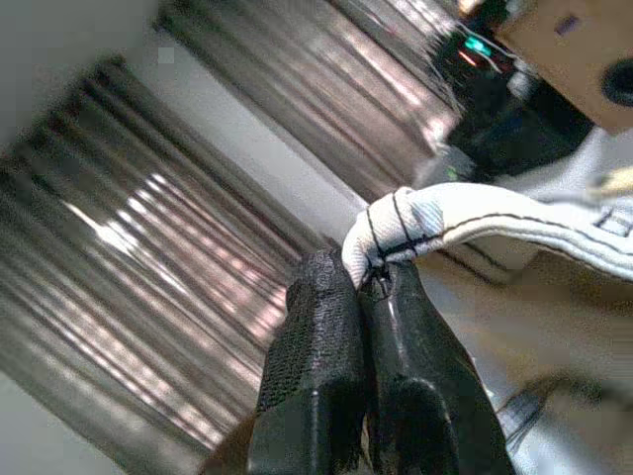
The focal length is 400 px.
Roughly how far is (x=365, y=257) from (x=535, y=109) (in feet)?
3.31

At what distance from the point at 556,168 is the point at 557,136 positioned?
9.8 centimetres

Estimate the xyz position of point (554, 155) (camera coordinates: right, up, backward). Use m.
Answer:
(0.568, 0.202, -0.966)

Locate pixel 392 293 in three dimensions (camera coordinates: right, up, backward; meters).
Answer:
(0.013, -0.010, -0.075)

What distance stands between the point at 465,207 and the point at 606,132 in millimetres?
1001

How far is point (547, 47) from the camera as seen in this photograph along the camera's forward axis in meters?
0.80

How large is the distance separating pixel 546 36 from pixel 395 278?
0.93 metres

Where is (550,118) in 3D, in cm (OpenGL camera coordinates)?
(52.6, 27.7, -91.0)

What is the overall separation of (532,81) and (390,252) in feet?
3.58

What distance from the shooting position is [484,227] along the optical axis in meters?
0.09

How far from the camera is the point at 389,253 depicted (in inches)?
3.38

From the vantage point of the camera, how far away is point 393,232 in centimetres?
8.7

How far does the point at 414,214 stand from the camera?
0.09 metres

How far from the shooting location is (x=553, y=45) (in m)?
0.79

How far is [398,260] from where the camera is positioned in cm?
8.4

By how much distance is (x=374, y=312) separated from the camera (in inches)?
2.85

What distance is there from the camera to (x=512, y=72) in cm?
103.8
